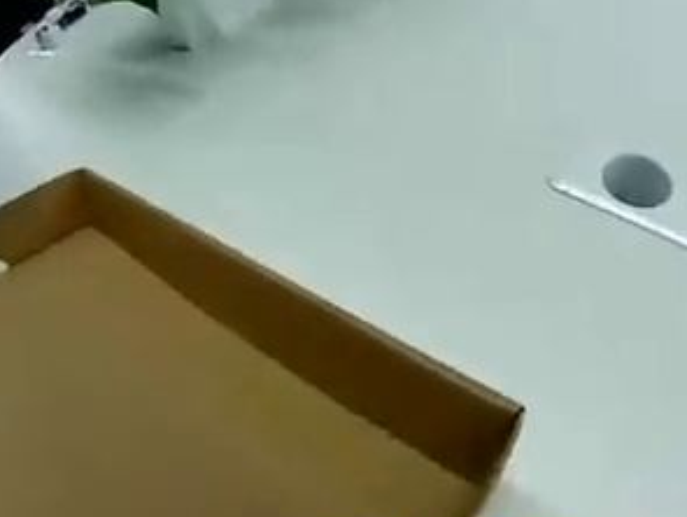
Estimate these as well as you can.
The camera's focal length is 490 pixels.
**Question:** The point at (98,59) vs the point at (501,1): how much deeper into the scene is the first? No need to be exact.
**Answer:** 23 centimetres.

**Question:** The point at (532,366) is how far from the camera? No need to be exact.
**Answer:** 19 centimetres.

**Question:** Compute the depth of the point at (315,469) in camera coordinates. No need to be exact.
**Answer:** 16 centimetres.

